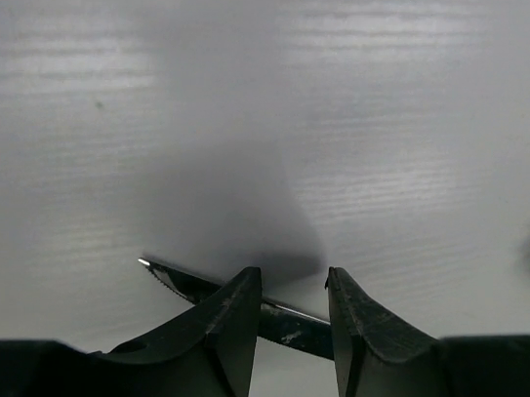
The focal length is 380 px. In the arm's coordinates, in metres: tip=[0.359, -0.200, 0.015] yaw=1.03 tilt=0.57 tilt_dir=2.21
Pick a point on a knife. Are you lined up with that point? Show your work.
Knife: pixel (293, 329)
Spot straight below the gripper: (290, 269)
Error right in the picture ≈ 0.000 m
Error up in the picture ≈ -0.029 m
Picture right, in the arm's axes = (cos(yaw), sin(yaw)) = (cos(1.03), sin(1.03)) = (0.515, 0.857)
Picture up, in the arm's axes = (-sin(yaw), cos(yaw)) = (-0.857, 0.515)
Move = error right * picture right + error up * picture up = 0.000 * (0.515, 0.857) + (-0.029) * (-0.857, 0.515) = (0.025, -0.015) m
Target = tip + move = (0.359, -0.200) + (0.025, -0.015) = (0.384, -0.215) m
Length of the move = sqrt(0.025^2 + (-0.015)^2) = 0.029 m
Lined up (within 0.02 m)? 0.029 >= 0.02, so no
